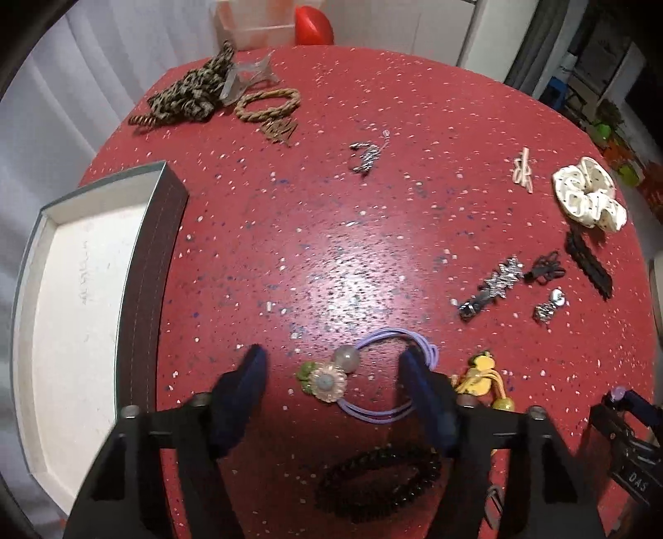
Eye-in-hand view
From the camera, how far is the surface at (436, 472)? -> 3.8 inches
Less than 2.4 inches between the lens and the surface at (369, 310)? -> nope
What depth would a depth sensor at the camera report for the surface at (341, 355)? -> 4.6 inches
